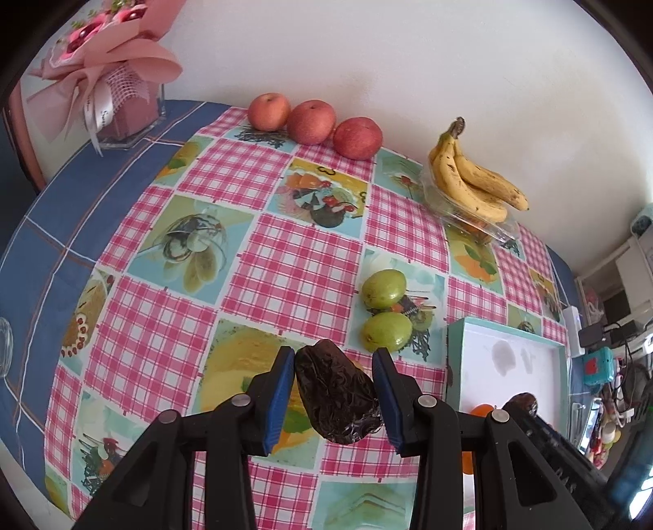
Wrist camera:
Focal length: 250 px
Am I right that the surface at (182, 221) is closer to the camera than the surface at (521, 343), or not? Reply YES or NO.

YES

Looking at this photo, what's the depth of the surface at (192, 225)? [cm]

24.2 centimetres

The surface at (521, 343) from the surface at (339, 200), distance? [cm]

34.6 centimetres

